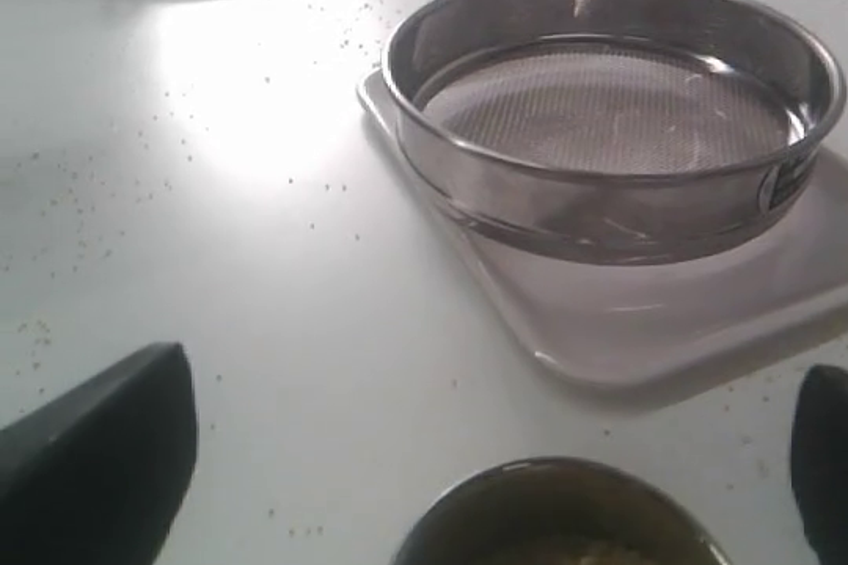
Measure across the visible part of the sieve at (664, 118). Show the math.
Real size ~ 18.3 cm
Opposite edges: (398, 118), (837, 118)
Apparent size = 837 - 398 = 439 px
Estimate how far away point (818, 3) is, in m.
0.574
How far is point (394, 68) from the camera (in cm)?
37.2
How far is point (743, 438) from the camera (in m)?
0.263
